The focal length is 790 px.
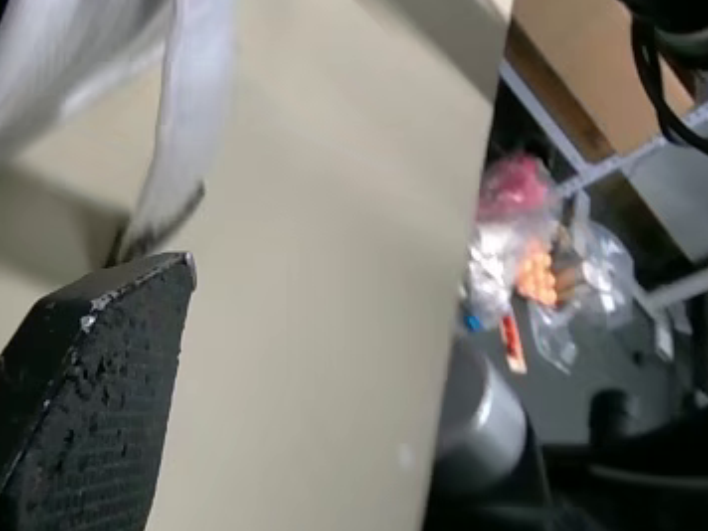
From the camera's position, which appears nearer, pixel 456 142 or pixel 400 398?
pixel 400 398

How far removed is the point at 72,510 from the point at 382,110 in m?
0.196

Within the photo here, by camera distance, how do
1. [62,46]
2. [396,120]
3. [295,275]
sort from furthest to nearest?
[396,120]
[295,275]
[62,46]

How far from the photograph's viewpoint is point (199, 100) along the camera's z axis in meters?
0.132

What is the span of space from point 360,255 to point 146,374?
0.127 metres

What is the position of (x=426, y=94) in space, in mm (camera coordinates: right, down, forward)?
(26, -61, 275)

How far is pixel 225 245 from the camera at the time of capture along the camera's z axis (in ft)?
0.571

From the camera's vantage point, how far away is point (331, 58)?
0.783 ft

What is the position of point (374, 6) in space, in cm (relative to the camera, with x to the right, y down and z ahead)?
(0.8, -9.1, 27.2)

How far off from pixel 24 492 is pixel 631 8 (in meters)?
0.311

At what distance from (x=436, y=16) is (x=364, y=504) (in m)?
0.202

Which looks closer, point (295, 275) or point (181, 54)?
point (181, 54)

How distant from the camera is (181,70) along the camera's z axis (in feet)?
0.394

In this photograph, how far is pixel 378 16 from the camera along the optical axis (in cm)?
27.2

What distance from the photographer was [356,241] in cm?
21.2

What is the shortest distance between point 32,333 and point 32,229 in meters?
0.076

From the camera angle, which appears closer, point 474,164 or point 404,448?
point 404,448

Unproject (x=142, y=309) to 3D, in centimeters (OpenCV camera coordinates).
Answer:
(-2.3, 0.5, 8.6)

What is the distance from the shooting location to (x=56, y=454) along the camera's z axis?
6.6 cm

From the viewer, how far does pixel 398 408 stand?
198 millimetres

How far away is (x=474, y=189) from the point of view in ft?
0.899

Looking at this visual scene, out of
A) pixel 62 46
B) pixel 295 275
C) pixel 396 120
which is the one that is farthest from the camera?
pixel 396 120

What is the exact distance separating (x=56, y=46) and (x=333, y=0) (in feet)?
0.535
